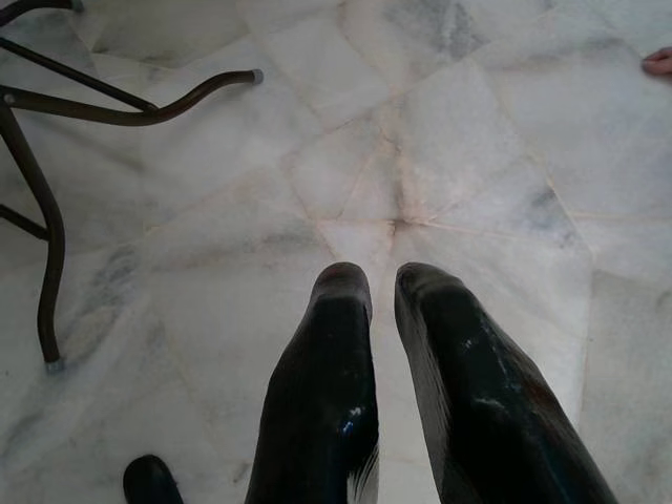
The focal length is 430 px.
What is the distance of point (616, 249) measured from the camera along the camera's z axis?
685 mm

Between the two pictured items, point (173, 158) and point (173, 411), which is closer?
point (173, 411)

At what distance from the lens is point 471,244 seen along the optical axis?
0.707 metres

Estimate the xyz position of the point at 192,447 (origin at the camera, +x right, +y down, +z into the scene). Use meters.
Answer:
(-0.225, 0.313, 0.655)

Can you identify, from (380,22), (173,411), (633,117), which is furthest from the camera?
(380,22)

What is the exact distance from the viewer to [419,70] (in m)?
0.822

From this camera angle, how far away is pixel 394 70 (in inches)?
32.62

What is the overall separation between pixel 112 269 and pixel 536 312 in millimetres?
728

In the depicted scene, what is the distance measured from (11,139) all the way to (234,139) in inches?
14.86

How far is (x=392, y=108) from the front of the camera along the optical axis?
802 mm

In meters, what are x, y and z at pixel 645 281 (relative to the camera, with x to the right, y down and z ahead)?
(0.487, 0.055, 0.666)

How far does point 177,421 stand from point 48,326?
24.7 cm

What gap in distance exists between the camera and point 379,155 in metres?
0.773

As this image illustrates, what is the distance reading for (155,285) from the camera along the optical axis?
73.9 cm

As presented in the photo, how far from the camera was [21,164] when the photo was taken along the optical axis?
1.761 feet

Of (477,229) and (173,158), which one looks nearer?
(477,229)

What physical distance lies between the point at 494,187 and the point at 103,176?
744 millimetres

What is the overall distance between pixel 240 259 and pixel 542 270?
1.653 feet

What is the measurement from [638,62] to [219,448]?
1017mm

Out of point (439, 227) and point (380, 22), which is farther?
point (380, 22)

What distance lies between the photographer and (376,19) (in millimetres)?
868

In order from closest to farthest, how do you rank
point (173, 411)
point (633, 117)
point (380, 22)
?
point (173, 411) < point (633, 117) < point (380, 22)

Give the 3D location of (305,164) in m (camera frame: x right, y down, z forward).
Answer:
(-0.059, -0.153, 0.784)
